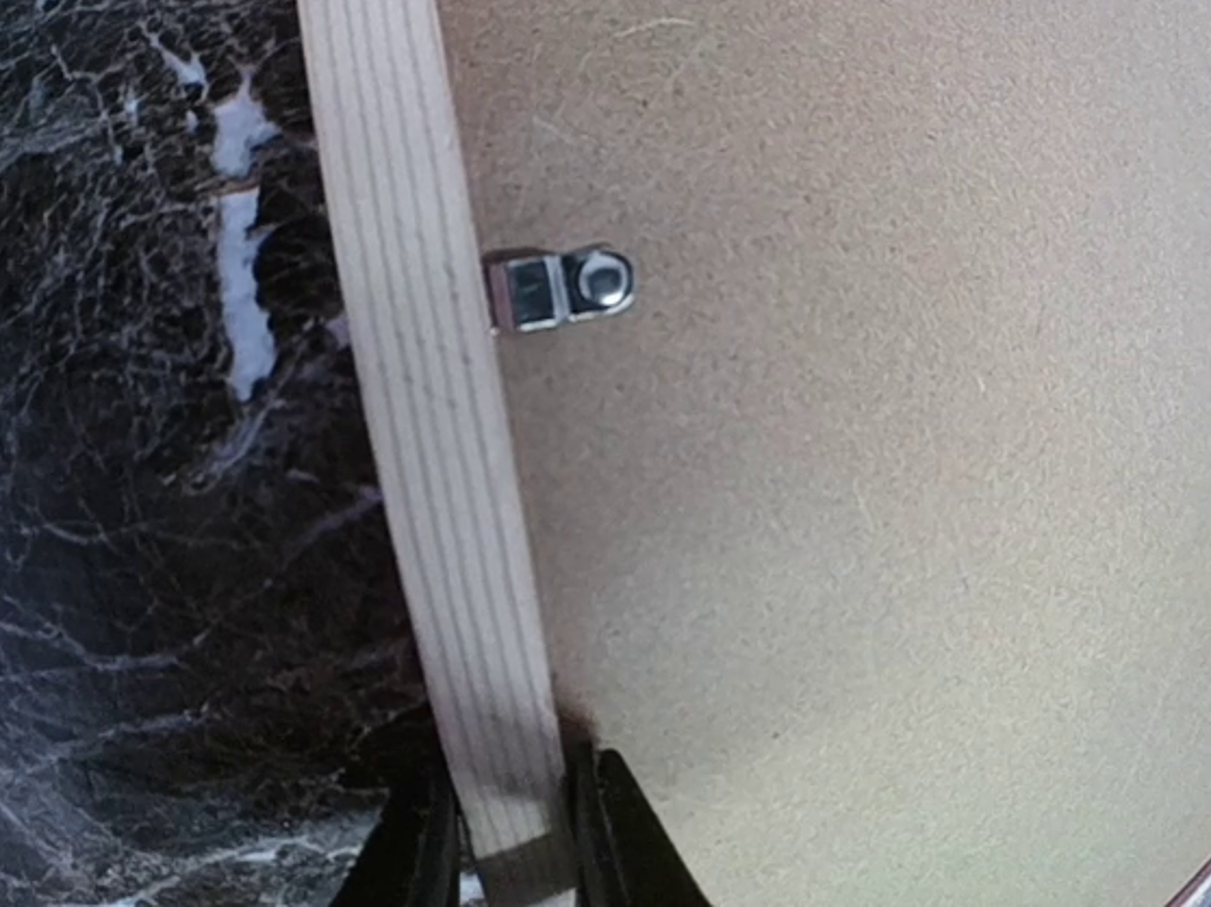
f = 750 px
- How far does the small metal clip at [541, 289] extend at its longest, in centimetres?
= 1.9
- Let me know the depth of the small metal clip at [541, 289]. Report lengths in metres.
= 0.092
